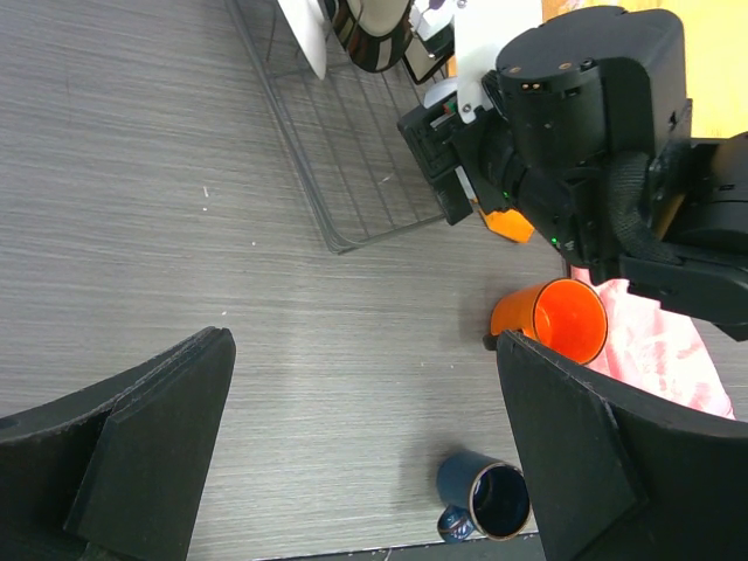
(1) After mirroring the image left-to-right, is the cup on the left or right side?
Solution: left
(2) If this photo were rotated 360 degrees, which side would the cup be on, right or left?
Solution: right
(3) Which gripper side, right or left, should face the mug for a sideways push, as the camera sees it?
Solution: right
